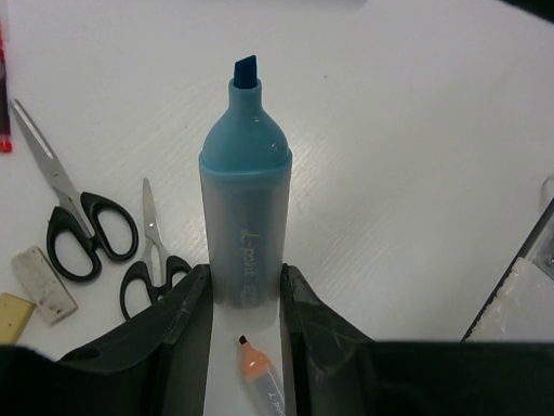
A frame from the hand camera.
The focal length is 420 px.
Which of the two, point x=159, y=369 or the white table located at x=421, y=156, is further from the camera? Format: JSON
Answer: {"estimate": "white table located at x=421, y=156"}
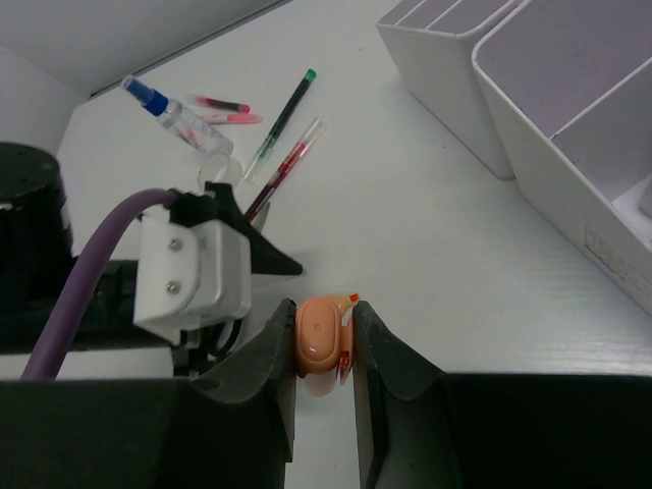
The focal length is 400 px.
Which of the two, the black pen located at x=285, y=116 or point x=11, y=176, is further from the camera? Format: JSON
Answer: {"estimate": "black pen located at x=285, y=116"}
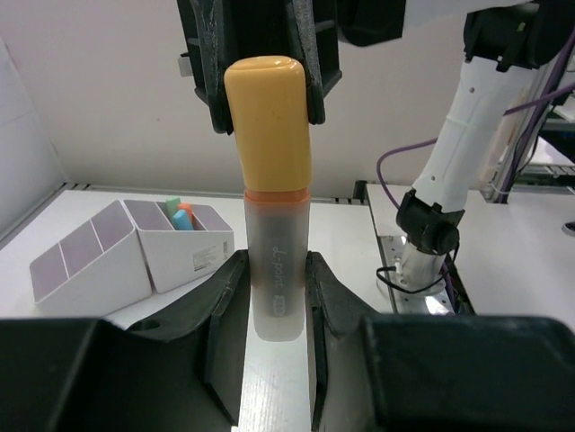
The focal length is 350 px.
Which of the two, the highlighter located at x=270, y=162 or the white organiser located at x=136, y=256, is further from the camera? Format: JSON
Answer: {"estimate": "white organiser"}
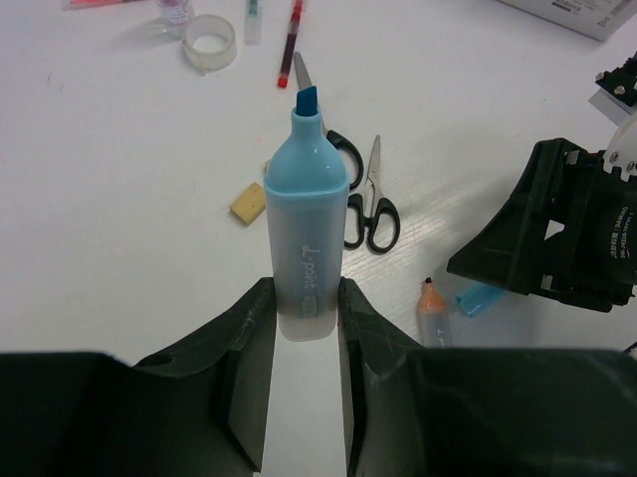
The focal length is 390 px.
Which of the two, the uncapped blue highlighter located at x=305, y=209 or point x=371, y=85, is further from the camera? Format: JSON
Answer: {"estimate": "point x=371, y=85"}
